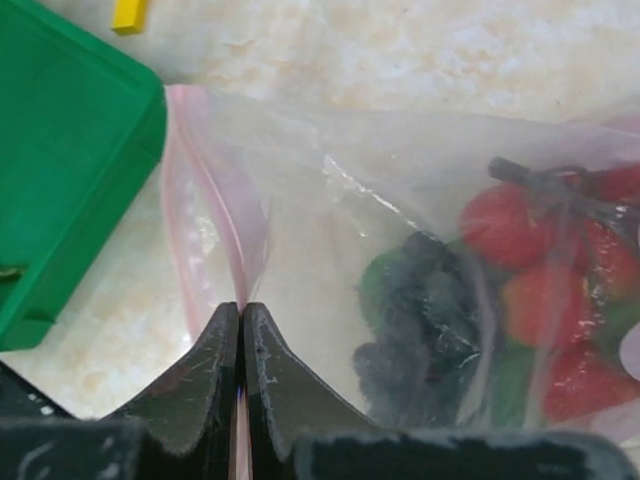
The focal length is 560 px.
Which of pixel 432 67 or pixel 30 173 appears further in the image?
pixel 30 173

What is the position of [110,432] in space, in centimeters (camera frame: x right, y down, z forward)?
(-1.2, 1.1, 3.2)

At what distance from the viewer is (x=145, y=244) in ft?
1.346

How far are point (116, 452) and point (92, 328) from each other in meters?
0.416

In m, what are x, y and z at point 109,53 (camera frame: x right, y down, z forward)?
(-0.149, -0.132, 0.378)

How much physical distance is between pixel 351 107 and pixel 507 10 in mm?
113

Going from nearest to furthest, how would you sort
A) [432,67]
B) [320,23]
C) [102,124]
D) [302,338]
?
[302,338] → [432,67] → [320,23] → [102,124]

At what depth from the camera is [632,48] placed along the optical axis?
1.104ft

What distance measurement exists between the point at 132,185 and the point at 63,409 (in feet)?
0.585

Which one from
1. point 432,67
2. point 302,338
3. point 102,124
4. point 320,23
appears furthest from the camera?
point 102,124

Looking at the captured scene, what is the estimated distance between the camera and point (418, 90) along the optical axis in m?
0.369

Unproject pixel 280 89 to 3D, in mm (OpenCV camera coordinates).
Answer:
(-29, -108, 401)

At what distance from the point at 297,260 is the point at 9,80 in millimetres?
345

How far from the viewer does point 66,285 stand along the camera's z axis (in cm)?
40.6

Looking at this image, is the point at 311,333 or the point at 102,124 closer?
the point at 311,333

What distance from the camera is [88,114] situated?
45.1cm

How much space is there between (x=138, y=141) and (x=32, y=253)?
15.1cm

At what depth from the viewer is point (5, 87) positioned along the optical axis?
1.605ft

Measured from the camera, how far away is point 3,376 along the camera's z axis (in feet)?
1.397

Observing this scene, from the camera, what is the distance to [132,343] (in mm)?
396

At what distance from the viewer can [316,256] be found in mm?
354

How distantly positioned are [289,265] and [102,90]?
0.235 metres

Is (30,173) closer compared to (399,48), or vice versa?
(399,48)
